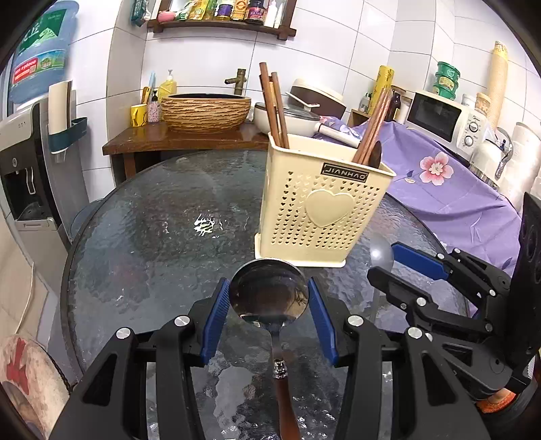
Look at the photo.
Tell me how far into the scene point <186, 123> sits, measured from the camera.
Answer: About 64.6 cm
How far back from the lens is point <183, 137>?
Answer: About 64.9 cm
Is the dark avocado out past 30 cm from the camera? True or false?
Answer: There isn't a dark avocado in this view.
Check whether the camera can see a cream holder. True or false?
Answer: True
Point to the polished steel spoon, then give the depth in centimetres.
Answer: <269, 294>, 11.4 cm
